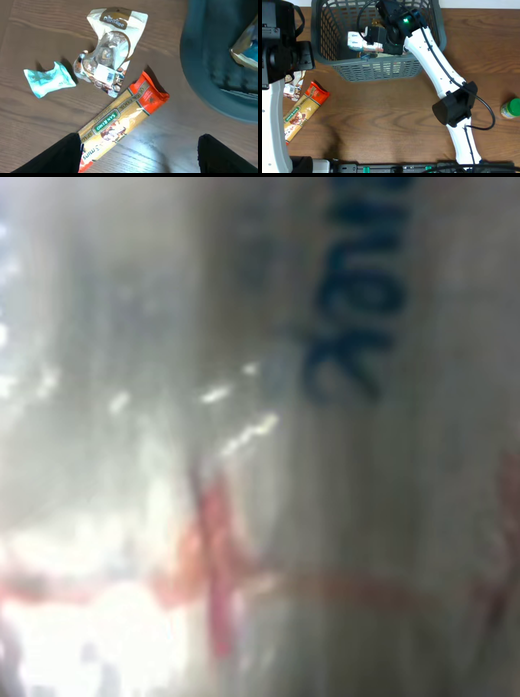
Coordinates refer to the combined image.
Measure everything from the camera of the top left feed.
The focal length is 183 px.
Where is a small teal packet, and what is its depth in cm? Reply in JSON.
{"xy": [48, 79], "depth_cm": 47.6}
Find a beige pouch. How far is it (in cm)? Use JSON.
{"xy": [108, 50], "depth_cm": 46.3}
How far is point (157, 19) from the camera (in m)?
0.47
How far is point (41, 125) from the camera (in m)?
0.51
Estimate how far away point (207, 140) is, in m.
0.09
